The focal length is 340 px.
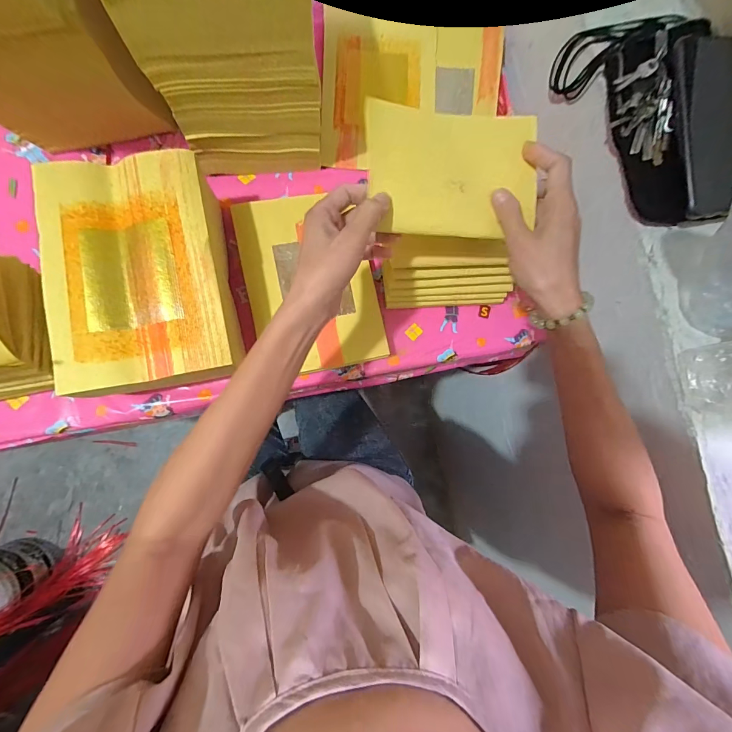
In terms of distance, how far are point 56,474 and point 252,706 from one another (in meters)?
1.28

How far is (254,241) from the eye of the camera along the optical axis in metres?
0.43

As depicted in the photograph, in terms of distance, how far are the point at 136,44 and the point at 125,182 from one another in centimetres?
11.5

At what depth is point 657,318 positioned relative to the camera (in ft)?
1.23

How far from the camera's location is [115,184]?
0.35 meters

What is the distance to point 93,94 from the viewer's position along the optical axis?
37.9 centimetres

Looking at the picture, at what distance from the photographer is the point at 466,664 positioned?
0.19 meters

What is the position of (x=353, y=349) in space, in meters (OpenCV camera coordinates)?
(-0.016, -0.020, 0.436)

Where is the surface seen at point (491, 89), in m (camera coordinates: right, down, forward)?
(0.183, -0.402, 0.499)

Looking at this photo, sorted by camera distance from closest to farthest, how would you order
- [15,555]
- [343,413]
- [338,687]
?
[338,687] < [343,413] < [15,555]

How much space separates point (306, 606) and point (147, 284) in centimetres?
31.9

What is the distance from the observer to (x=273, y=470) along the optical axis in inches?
21.03

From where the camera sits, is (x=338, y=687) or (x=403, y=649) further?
(x=403, y=649)

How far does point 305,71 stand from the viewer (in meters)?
0.34

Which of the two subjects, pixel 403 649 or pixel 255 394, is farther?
pixel 255 394

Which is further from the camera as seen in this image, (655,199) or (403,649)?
(655,199)

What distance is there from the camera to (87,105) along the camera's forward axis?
0.39 m

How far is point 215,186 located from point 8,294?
25.5cm

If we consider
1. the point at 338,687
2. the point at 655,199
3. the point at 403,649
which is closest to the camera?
the point at 338,687

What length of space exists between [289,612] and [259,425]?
0.14 meters

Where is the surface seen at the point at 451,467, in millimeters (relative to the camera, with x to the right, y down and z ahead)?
(284, 339, 1144)

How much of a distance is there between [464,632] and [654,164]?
0.48 m

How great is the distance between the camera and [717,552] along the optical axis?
0.35 m
